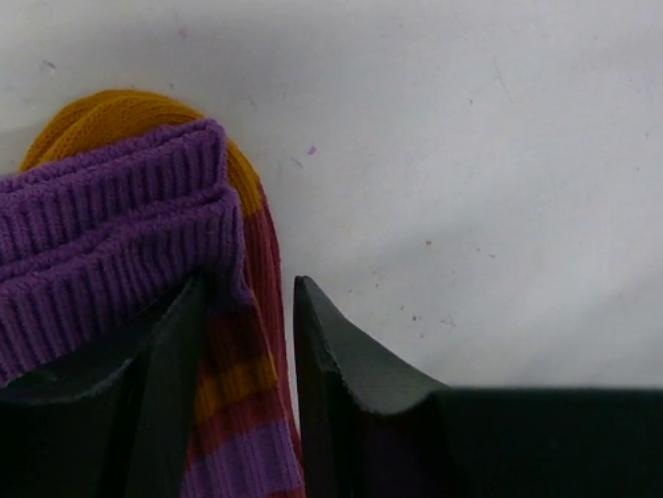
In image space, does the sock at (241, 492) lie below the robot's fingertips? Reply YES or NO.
YES.

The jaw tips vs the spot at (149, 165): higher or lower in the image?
Lower.

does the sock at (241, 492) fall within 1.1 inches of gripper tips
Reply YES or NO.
NO.

